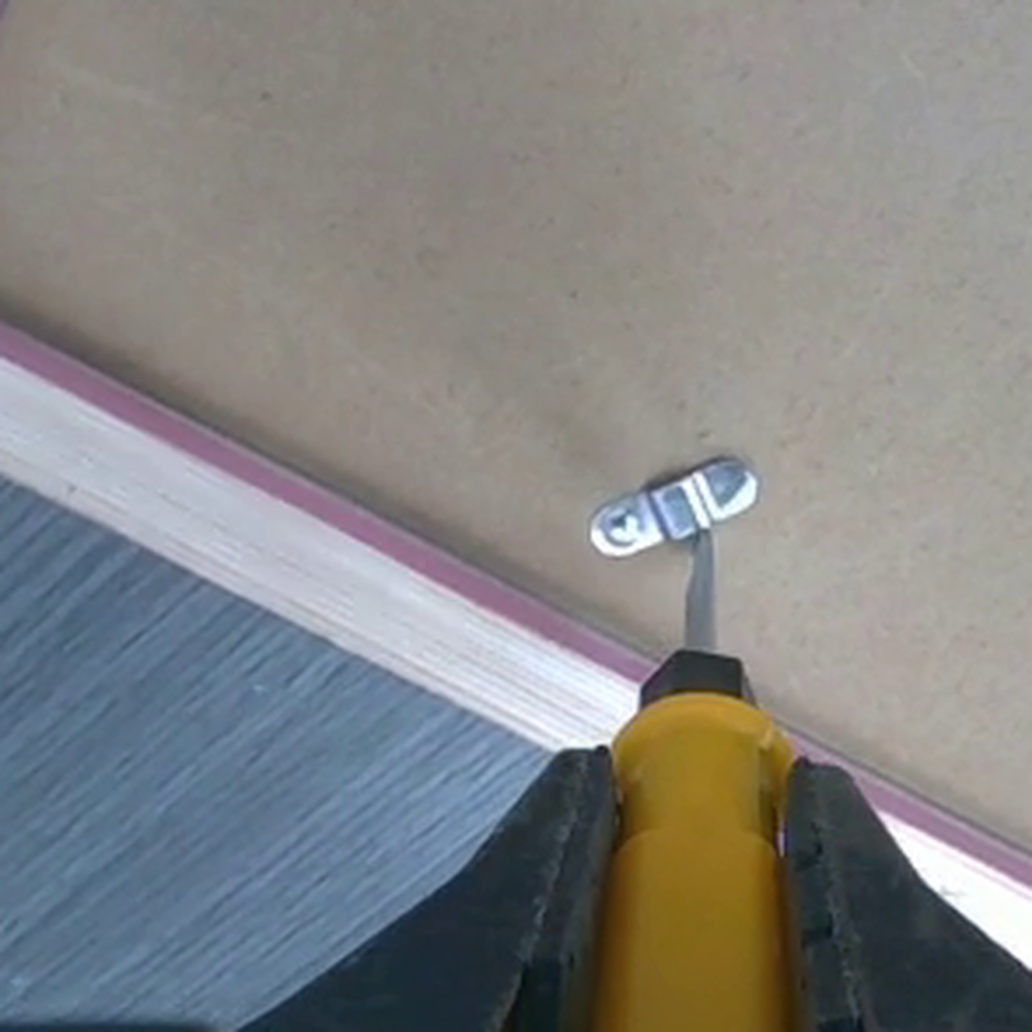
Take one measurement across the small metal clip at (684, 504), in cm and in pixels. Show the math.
True size ≈ 2.4 cm
Edge pixels: (597, 541), (752, 477)
Size in pixels = √((752 − 597)² + (541 − 477)²) = 168 px
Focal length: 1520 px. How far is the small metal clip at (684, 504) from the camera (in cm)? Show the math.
Distance from the camera = focal length × true size ÷ size in pixels = 1520 × 2.4 ÷ 168 = 21.7 cm
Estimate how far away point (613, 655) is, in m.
0.223
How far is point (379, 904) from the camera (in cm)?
24.6
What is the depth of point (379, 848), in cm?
24.2
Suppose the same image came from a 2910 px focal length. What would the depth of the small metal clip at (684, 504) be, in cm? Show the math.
Distance from the camera = focal length × true size ÷ size in pixels = 2910 × 2.4 ÷ 168 = 41.6 cm
